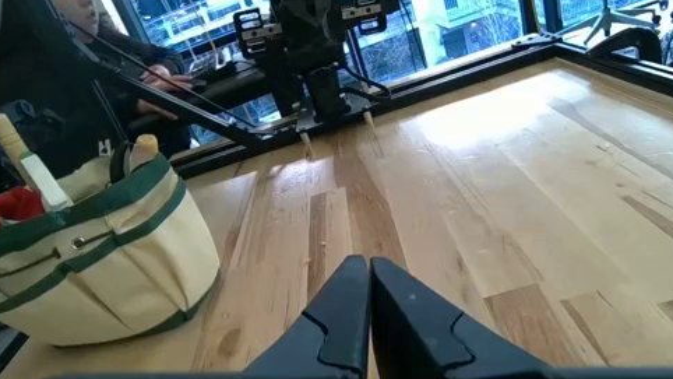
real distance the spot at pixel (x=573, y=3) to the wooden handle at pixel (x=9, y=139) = 380.2 centimeters
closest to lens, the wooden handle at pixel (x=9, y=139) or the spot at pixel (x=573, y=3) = The wooden handle at pixel (x=9, y=139)
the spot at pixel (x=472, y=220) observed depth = 39.8 centimeters
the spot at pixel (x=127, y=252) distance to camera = 35.7 centimeters
